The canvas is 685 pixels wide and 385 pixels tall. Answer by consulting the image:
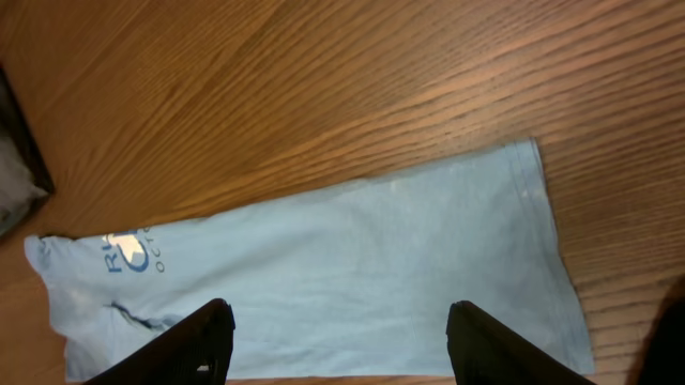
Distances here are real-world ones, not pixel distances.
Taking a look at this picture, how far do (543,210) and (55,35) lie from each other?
0.61 m

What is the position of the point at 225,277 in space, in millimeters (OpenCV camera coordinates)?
(-124, 94, 377)

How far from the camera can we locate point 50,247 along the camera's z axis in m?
0.53

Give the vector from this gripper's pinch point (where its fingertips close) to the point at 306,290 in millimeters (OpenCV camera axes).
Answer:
(-31, 59, 235)

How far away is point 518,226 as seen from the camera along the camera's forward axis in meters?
0.24

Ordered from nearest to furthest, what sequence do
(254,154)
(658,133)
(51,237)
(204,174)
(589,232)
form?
(658,133) < (589,232) < (254,154) < (204,174) < (51,237)

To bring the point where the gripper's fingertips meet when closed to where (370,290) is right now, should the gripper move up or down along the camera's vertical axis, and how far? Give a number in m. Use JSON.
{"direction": "down", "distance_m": 0.050}

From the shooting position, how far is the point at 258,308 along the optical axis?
1.184 ft

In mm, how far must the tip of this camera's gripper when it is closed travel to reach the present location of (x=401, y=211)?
186

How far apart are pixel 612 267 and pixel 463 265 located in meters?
0.09

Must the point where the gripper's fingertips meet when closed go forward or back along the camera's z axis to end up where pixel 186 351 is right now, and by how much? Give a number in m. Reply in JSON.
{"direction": "back", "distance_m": 0.027}

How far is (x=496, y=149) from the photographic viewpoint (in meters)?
0.23

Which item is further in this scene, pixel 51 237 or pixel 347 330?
pixel 51 237

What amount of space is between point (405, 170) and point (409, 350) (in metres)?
0.15

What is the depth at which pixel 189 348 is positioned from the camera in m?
0.07

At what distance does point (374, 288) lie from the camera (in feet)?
0.97

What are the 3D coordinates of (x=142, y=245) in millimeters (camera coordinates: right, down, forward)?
(-248, 69, 436)

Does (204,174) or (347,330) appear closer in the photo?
(347,330)

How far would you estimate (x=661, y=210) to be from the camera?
206 mm

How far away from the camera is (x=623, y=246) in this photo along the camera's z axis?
21.7 centimetres

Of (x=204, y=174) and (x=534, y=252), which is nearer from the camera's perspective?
(x=534, y=252)

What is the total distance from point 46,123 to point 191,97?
12.15 inches

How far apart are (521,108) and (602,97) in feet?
0.14

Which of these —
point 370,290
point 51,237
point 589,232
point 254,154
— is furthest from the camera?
point 51,237

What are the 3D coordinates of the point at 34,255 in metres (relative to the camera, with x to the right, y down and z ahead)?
(-0.485, 0.102, 0.548)

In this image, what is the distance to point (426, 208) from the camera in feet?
0.86

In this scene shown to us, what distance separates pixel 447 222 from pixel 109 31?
441 mm
